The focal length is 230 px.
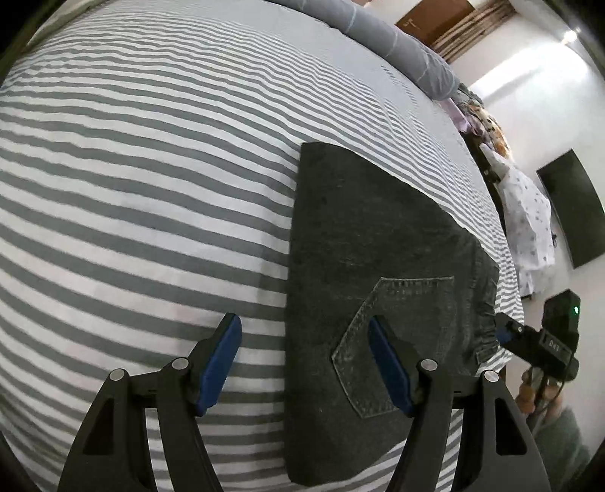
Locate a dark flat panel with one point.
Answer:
(571, 208)

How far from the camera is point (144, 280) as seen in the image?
10.1cm

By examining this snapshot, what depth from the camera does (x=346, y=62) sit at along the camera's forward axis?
37.6 centimetres

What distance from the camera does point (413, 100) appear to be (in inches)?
21.52

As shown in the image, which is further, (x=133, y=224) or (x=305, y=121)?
(x=305, y=121)

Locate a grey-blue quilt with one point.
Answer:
(408, 45)

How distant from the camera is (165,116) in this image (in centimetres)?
12.9

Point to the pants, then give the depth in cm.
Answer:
(363,265), 14.0 cm

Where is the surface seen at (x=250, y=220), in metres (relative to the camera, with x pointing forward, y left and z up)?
(0.144, 0.033, 0.022)

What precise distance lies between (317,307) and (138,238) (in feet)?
0.352

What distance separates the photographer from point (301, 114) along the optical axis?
20.8 centimetres

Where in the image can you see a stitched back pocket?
(419, 315)

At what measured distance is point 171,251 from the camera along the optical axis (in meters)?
0.113

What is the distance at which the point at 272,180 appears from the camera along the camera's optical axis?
0.161 m

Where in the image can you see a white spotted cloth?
[529, 227]

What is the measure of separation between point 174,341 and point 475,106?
9.295 ft

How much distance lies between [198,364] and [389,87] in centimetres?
66.2

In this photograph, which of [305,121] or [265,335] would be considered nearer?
[265,335]

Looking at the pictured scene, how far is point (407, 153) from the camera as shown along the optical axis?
1.024 ft

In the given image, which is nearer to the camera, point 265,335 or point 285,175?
point 265,335

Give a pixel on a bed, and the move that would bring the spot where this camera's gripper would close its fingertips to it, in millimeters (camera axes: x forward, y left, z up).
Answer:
(132,197), offset (-24, 100, 69)

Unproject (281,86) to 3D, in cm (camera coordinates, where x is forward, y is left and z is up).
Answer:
(21.2, 2.5, 19.2)

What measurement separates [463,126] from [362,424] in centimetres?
246.2
